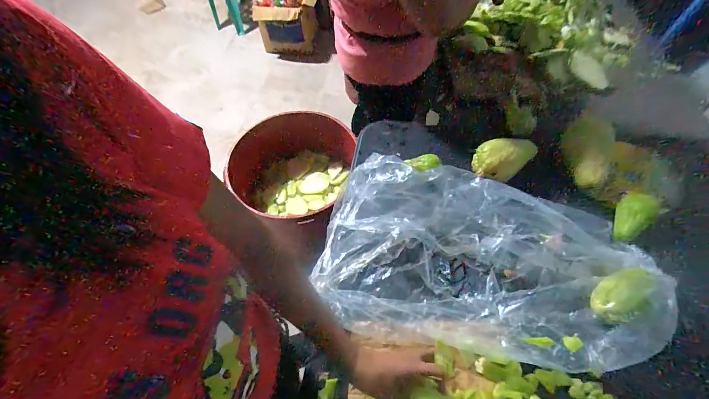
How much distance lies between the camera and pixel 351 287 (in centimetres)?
58.9

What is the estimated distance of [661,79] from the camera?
3.162 feet

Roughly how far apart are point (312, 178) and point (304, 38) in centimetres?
148.7

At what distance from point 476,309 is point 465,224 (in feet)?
0.528

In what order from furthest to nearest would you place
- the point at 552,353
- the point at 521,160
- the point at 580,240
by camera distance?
the point at 521,160, the point at 580,240, the point at 552,353

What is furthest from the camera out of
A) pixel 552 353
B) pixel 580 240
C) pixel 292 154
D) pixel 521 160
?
pixel 292 154

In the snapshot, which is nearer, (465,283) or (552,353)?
(552,353)

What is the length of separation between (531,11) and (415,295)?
1.051 m

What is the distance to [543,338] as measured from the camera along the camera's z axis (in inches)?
20.15

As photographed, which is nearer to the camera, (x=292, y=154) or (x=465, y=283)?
(x=465, y=283)

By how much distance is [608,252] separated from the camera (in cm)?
58.2

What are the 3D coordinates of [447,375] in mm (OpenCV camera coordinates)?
(158, 299, 518)

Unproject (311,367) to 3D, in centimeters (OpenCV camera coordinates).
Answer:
(-7.3, 28.7, 52.2)

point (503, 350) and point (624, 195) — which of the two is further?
point (624, 195)

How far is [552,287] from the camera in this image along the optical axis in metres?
0.540

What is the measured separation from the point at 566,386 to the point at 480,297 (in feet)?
0.609

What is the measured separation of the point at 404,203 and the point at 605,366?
42.5cm

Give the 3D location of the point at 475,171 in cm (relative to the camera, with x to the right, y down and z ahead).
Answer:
(26.8, -6.3, 67.9)

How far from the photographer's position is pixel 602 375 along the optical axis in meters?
0.511

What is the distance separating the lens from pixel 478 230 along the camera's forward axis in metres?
0.614

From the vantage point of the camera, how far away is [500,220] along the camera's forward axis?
1.995 feet

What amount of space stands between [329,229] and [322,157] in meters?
0.644

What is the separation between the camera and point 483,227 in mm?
612
